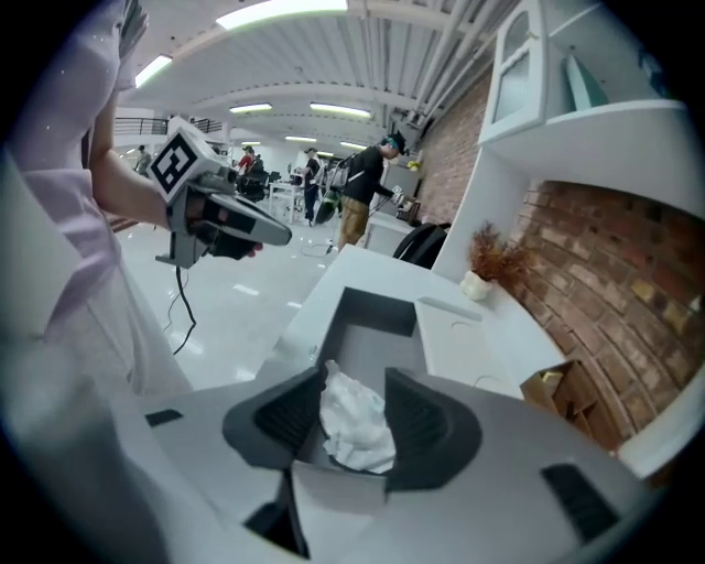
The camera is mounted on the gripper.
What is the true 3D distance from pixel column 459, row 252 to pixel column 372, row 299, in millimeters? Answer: Close to 495 millimeters.
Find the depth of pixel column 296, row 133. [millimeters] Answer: Depth: 3143 millimeters.
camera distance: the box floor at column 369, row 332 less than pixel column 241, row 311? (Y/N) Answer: Y
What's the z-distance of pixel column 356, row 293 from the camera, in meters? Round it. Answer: Roughly 0.28 meters from the viewpoint.
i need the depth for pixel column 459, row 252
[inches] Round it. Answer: Around 22 inches.
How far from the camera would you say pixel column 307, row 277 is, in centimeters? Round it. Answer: 160 centimeters from the camera.
